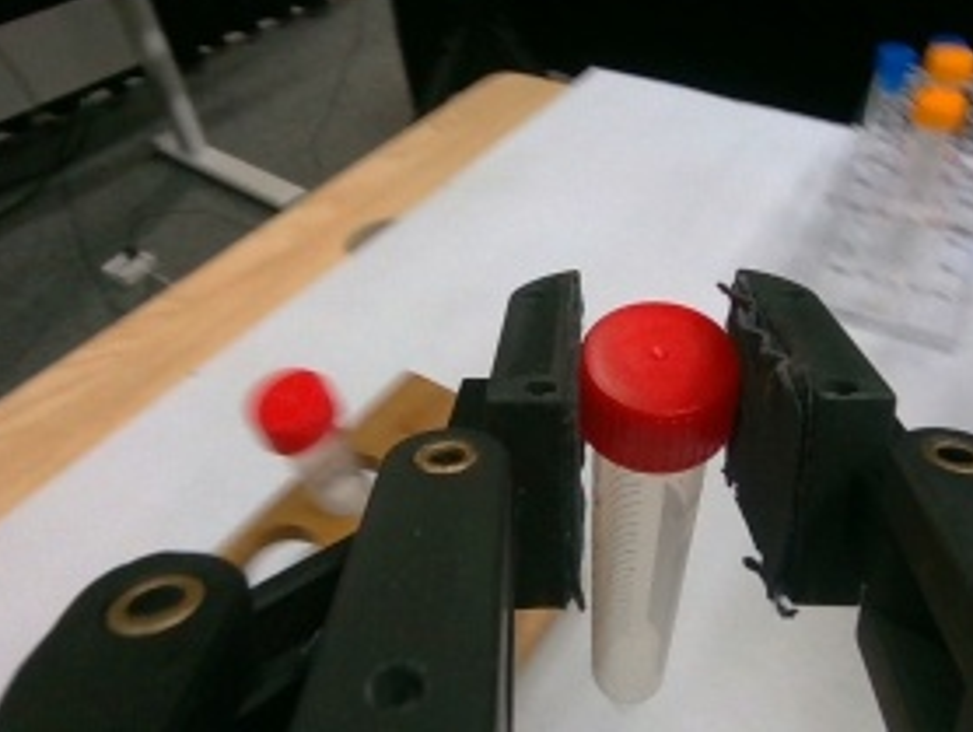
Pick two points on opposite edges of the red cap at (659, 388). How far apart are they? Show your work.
Physical size ≈ 2.1 cm
Edges: (659, 302), (659, 471)
Size in pixels = 471 - 302 = 169 px
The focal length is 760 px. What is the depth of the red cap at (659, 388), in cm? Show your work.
Distance from the camera = focal length * physical size / size in pixels = 760 * 2.1 / 169 = 9.4 cm
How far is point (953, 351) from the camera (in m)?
0.380
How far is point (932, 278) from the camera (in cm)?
37.9
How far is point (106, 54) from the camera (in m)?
1.538
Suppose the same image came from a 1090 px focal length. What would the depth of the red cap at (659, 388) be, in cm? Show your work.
Distance from the camera = focal length * physical size / size in pixels = 1090 * 2.1 / 169 = 13.5 cm
